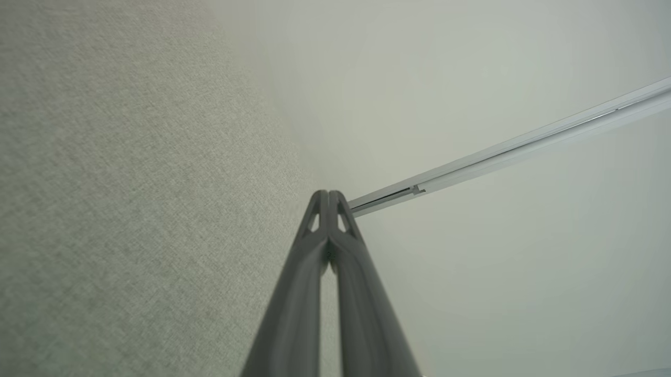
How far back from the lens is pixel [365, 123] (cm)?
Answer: It's about 67.8 centimetres away.
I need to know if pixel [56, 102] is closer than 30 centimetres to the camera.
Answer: yes
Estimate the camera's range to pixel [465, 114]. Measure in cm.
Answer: I'd estimate 63.6 centimetres.
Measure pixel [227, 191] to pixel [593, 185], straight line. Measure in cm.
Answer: It's about 87.8 centimetres.
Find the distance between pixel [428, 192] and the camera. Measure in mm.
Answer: Pixel [428, 192] sits about 735 millimetres away.
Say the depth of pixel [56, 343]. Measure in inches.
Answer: Looks like 4.1 inches.
